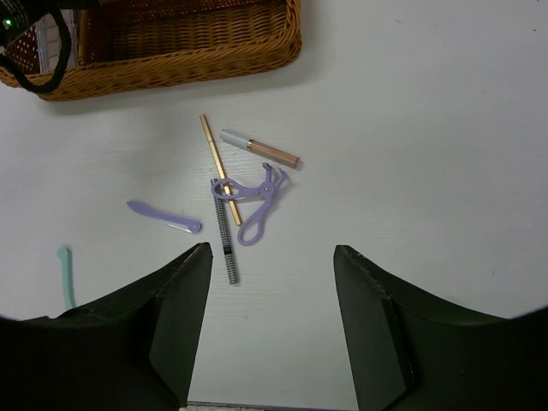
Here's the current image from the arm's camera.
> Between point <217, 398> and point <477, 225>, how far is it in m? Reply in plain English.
Somewhere around 0.343 m.
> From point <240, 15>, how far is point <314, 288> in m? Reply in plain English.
I'd say 0.365 m.
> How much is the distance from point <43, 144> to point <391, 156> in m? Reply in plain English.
roughly 0.466 m
